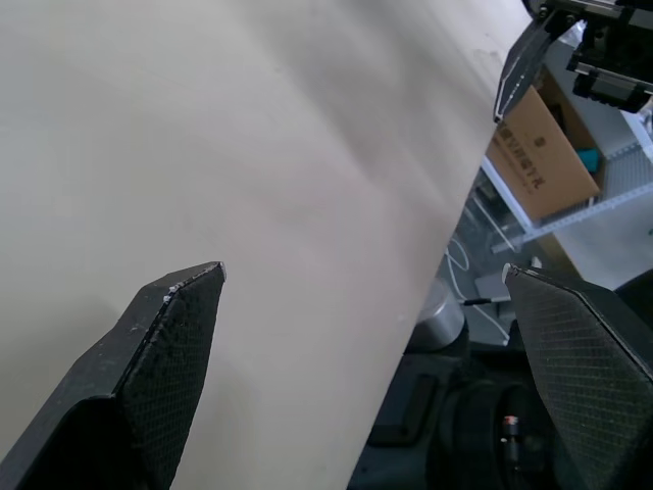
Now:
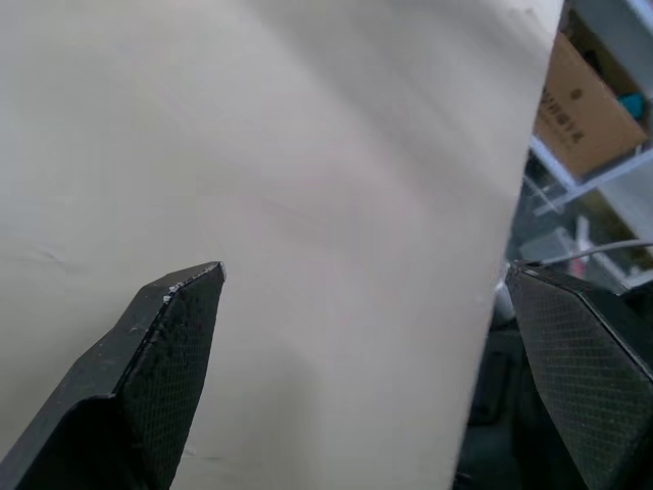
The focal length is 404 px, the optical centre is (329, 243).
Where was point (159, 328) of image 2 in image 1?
on the gripper
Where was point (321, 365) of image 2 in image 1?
hidden
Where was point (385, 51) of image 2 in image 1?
[339, 64]
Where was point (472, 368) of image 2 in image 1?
[377, 379]
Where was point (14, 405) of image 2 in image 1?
out of view
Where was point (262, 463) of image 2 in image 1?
hidden
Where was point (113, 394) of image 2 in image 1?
on the gripper
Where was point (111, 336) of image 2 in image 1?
on the gripper
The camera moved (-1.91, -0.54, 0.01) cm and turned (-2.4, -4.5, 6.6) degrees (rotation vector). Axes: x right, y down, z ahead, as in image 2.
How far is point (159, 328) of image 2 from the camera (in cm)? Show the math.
Match in image 1: it moves with the camera, so can't triangulate
Depth by eye ≈ 6.5 cm
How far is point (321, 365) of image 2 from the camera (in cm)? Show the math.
Match in image 1: hidden, so can't triangulate
Depth by eye ≈ 12.0 cm
